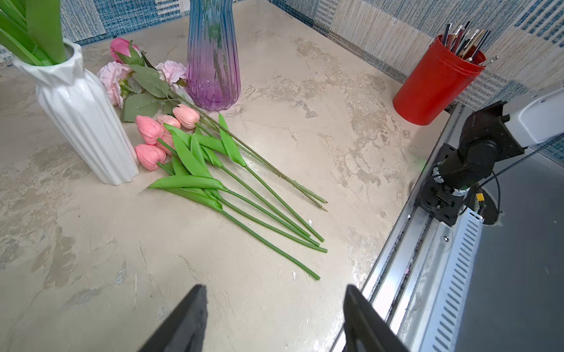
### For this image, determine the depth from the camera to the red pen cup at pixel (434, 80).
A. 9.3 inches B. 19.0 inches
B

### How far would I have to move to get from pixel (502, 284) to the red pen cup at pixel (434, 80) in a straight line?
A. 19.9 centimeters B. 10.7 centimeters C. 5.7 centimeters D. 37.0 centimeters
D

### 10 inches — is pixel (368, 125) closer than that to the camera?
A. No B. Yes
A

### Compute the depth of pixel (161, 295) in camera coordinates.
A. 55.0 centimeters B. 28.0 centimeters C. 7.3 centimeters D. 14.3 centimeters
B

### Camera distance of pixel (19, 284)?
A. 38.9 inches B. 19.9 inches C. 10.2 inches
C

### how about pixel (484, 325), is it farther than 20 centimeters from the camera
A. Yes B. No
A

